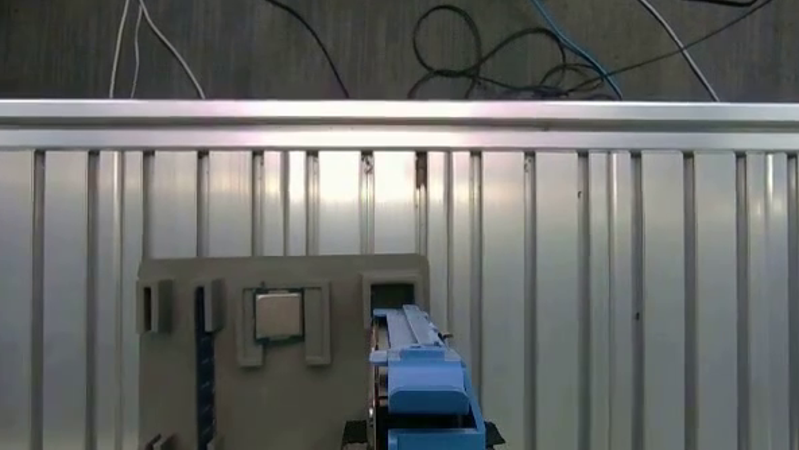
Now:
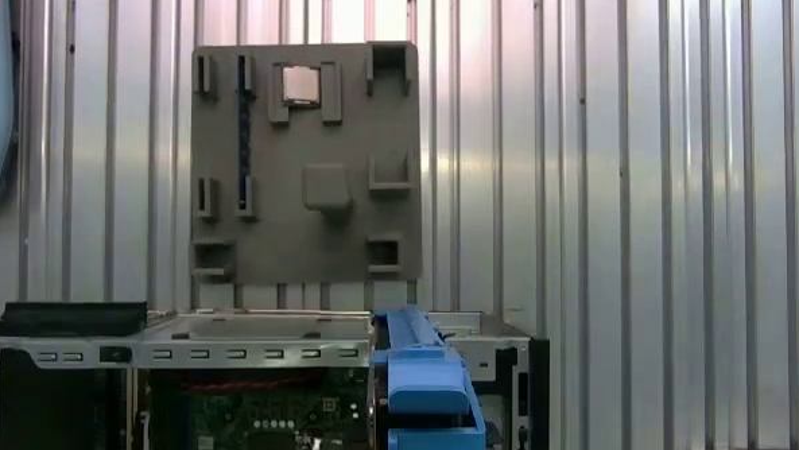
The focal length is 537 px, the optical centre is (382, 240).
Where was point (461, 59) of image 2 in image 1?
[484, 268]
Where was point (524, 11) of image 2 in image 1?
[565, 207]
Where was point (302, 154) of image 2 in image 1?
[281, 400]
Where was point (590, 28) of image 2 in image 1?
[649, 226]
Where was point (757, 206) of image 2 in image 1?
out of view
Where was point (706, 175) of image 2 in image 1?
[795, 412]
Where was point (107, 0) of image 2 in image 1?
[30, 195]
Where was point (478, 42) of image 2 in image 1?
[507, 245]
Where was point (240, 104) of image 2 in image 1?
[199, 346]
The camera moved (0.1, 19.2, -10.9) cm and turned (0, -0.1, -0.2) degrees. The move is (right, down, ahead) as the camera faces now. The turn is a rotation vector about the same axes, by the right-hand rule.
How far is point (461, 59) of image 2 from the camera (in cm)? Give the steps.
In image 1: (484, 268)
Lens distortion: small
With the camera's turn undone = (484, 268) rotated by (0, 0.1, 0.2) degrees = (485, 268)
Parallax in y = 268 - 59 = 209 px
Pixels from centre = 268 - 240 = 28 px
Depth = (focal length × move down - pixels from centre × move ahead) / parallax = (537 × 19.2 - 28 × (-10.9)) / 209 = (10310.4 - (-305.2)) / 209 = 10615.6 / 209 = 50.8 cm
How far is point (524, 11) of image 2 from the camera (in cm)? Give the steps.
In image 1: (565, 207)
Lens distortion: small
With the camera's turn undone = (565, 207) rotated by (0, 0.1, 0.2) degrees = (566, 208)
Parallax in y = 208 - 11 = 197 px
Pixels from centre = 208 - 240 = -32 px
Depth = (focal length × move down - pixels from centre × move ahead) / parallax = (537 × 19.2 - (-32) × (-10.9)) / 197 = (10310.4 - 348.8) / 197 = 9961.6 / 197 = 50.6 cm
